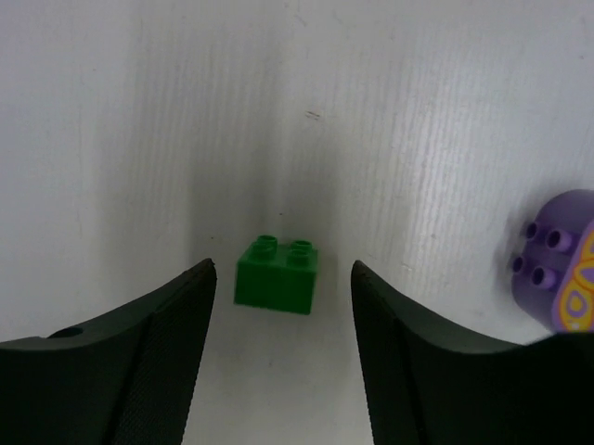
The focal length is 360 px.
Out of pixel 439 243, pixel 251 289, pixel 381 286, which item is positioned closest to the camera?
pixel 381 286

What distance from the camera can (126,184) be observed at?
176 mm

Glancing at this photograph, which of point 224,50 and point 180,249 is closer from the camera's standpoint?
point 224,50

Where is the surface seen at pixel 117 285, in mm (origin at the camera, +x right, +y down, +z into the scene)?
(-93, 30, 187)

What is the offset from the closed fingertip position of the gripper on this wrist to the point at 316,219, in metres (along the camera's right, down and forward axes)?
(0.016, -0.021, 0.022)

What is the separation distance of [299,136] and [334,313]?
87 millimetres

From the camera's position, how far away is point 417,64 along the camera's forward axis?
0.155 meters

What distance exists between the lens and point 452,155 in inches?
6.35

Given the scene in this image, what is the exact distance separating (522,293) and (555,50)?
0.340ft

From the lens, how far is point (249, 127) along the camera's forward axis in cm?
16.6

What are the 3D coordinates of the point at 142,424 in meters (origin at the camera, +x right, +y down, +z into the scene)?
(-0.034, 0.044, 0.080)

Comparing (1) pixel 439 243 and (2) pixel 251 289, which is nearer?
(2) pixel 251 289

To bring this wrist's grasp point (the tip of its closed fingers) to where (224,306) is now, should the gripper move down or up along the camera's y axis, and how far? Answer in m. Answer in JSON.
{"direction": "down", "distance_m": 0.023}

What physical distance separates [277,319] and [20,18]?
0.185m

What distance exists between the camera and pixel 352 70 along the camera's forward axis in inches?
6.21

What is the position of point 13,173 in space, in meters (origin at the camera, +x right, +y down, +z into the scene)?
(-0.143, -0.027, 0.180)

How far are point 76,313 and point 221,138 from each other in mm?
123

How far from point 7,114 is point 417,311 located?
0.205 metres

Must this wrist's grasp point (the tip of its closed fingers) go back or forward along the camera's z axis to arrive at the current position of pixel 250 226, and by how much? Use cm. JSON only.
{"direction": "forward", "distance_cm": 2.6}

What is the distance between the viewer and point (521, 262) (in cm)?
16.2

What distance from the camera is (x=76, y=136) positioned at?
0.571 ft

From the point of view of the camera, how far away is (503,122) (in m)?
0.157

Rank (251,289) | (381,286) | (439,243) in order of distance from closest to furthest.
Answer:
(381,286) < (251,289) < (439,243)

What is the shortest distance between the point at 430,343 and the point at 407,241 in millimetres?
107

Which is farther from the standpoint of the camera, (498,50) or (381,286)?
(498,50)

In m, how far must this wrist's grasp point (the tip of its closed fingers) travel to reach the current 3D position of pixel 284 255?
0.011

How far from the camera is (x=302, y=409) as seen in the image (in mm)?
193
